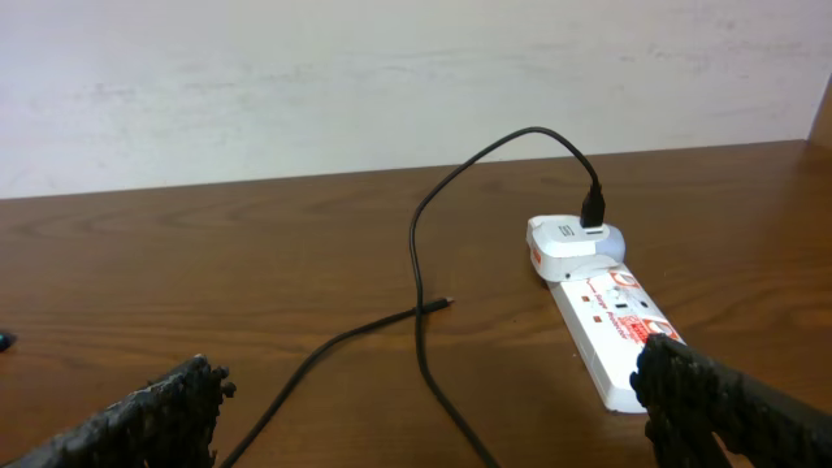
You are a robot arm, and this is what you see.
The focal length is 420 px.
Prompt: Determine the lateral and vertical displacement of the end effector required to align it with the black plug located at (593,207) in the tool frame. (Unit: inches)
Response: Right by 5.6 inches, down by 1.9 inches

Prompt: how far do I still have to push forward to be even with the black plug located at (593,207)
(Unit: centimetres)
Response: 24.2 centimetres

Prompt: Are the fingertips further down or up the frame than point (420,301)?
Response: Down

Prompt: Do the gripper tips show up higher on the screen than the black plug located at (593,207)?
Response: No

